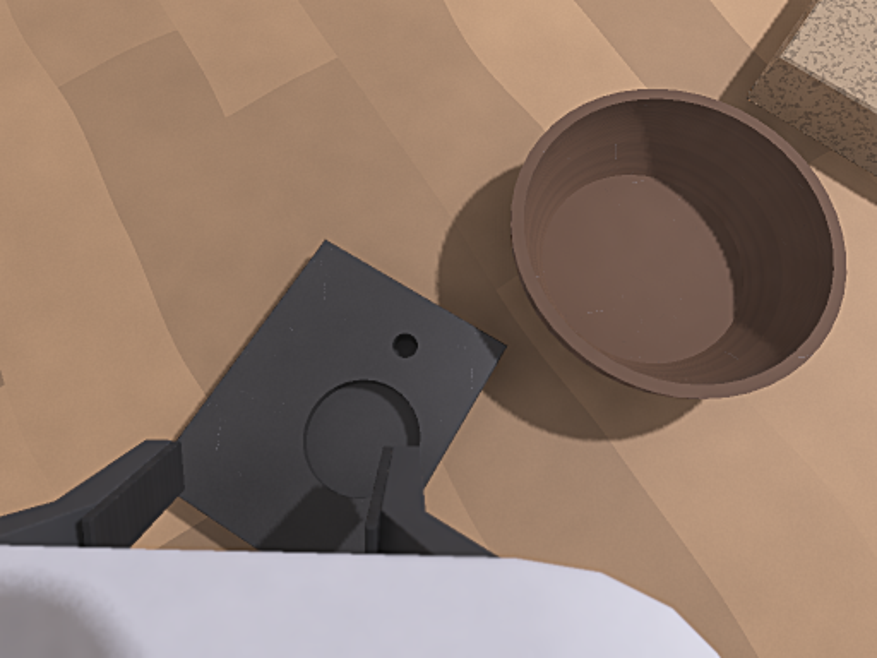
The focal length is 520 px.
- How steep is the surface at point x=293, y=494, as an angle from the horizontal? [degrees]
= 0
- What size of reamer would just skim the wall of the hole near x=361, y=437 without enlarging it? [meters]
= 0.03
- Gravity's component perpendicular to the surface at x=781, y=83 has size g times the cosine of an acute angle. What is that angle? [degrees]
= 90
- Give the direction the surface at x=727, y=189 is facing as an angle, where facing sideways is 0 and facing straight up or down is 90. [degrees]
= 32
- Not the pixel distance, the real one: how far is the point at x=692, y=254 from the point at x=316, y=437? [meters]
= 0.13
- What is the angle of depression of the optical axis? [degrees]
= 74
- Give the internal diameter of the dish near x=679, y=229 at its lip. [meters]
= 0.09
